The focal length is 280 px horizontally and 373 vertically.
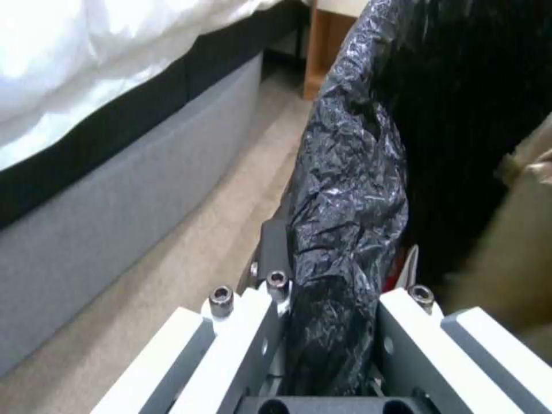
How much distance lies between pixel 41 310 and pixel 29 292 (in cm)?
3.5

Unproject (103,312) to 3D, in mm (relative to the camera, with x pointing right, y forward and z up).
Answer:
(-301, 481, -132)

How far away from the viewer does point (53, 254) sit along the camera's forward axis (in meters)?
0.397

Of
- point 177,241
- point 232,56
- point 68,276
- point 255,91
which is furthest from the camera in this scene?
point 255,91

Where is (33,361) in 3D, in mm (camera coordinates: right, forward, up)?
(-367, 419, -171)

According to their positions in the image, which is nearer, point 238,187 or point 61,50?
point 61,50

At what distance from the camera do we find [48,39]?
0.858 ft

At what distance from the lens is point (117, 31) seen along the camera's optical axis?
333 millimetres

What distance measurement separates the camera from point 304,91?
1.183m

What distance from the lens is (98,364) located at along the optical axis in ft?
1.403

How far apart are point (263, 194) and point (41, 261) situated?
0.469 metres

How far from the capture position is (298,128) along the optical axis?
39.54 inches

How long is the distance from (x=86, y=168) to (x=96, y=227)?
8.2 centimetres

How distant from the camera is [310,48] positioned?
1.110m

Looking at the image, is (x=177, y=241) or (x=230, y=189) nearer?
(x=177, y=241)

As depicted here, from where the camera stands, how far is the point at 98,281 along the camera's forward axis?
48.4cm

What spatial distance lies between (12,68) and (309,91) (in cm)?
104.7

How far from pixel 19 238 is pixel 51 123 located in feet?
0.464

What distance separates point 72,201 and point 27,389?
0.688ft

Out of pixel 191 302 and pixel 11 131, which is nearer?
pixel 11 131

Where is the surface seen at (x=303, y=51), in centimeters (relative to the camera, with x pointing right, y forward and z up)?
(12.2, 136.0, 57.6)

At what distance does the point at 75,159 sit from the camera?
1.234ft

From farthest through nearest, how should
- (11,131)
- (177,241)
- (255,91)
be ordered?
(255,91), (177,241), (11,131)
